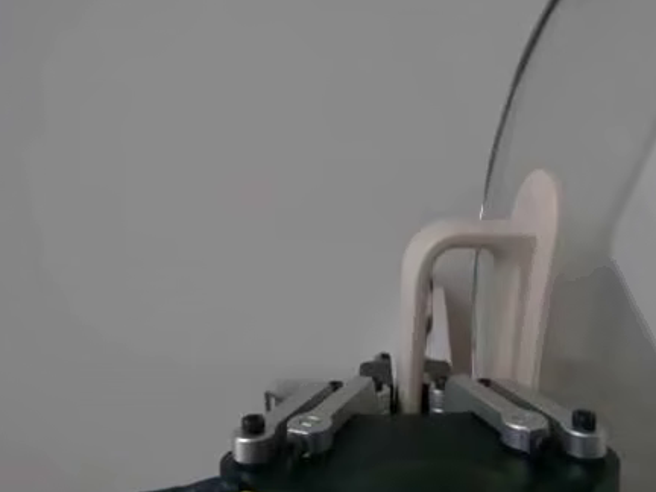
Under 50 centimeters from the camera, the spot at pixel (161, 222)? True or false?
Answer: False.
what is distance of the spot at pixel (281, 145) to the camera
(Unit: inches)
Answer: Around 23.2 inches.
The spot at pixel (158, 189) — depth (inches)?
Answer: Around 25.3 inches.
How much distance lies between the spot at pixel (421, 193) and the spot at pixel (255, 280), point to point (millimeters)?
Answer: Around 270 millimeters.
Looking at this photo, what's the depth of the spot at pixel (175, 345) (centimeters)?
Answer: Around 79.9 centimeters.
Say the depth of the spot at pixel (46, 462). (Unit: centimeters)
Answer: Around 97.2 centimeters.
